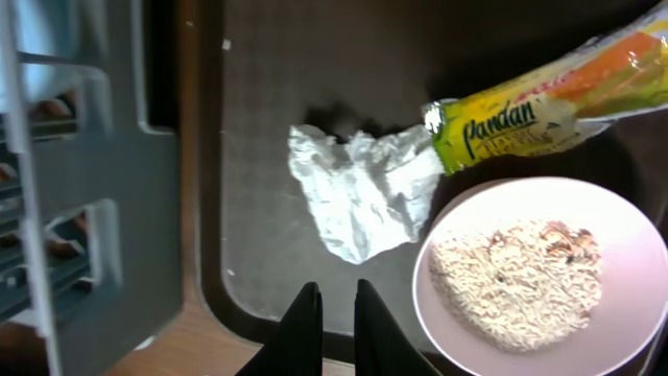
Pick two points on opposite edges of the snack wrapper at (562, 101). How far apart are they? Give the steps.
True size ≈ 4.6 cm
Endpoints: (546, 64), (580, 142)
Apparent size = √((580 − 546)² + (142 − 64)²) = 85 px
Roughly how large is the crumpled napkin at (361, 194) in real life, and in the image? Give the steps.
True size ≈ 8.0 cm
Endpoints: (304, 194), (432, 194)
Apparent size = 432 − 304 = 128 px
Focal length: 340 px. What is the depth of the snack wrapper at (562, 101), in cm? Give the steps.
Distance = focal length × true size / apparent size = 340 × 4.6 / 85 = 18.4 cm
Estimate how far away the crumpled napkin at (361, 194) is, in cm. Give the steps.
Distance = focal length × true size / apparent size = 340 × 8.0 / 128 = 21.2 cm
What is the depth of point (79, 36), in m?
0.163
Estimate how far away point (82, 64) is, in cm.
16.7
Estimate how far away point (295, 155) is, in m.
0.202
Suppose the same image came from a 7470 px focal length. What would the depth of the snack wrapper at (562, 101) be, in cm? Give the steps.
Distance = focal length × true size / apparent size = 7470 × 4.6 / 85 = 404.3 cm
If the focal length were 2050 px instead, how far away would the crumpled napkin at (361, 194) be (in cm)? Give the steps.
Distance = focal length × true size / apparent size = 2050 × 8.0 / 128 = 128.1 cm
